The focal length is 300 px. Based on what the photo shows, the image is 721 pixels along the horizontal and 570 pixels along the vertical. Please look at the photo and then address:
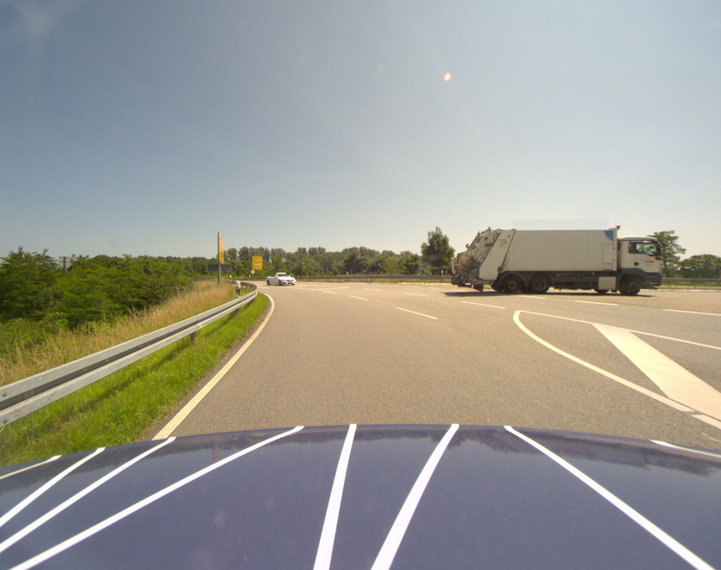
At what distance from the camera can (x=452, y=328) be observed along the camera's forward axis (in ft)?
27.2

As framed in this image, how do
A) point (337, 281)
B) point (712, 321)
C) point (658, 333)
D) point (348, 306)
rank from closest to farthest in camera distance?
1. point (658, 333)
2. point (712, 321)
3. point (348, 306)
4. point (337, 281)

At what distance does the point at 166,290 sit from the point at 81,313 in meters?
4.41

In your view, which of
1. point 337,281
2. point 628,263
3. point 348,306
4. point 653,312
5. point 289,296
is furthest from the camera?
point 337,281

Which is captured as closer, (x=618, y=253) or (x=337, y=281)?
(x=618, y=253)

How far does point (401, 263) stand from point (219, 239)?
33.1 metres

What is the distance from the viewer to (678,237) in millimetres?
35636

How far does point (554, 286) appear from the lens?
18.0 m

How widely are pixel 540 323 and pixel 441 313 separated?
3.28 meters

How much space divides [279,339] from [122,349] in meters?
3.43

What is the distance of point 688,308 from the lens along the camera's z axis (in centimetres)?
1068

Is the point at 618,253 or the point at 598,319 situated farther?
the point at 618,253

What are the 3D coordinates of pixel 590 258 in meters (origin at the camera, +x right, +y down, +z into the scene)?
(11.57, -1.33, 15.49)

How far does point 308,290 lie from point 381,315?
1570cm

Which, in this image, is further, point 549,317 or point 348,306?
point 348,306

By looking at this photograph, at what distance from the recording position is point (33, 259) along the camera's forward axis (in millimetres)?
41409

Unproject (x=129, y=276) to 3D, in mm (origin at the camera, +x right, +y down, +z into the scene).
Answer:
(-14104, -545, 18037)

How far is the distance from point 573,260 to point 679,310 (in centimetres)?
605

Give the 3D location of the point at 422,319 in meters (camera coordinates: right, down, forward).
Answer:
(1.97, 1.09, 9.84)

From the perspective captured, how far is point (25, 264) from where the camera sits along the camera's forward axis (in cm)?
4144

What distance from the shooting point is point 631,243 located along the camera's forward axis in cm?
1526

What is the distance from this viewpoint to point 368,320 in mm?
9954

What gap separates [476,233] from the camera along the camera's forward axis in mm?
16312
